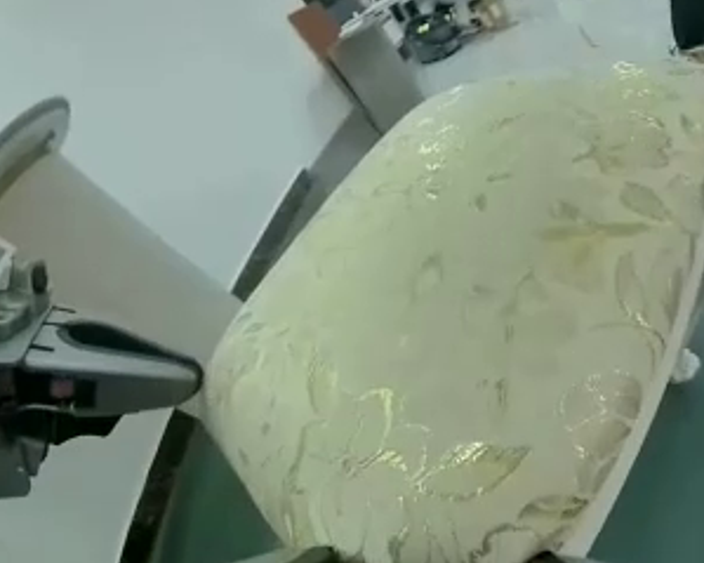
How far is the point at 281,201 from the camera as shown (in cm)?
180.1

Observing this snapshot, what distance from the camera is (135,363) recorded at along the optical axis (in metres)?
0.21

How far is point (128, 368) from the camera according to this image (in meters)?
0.20

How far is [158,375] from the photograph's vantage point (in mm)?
210
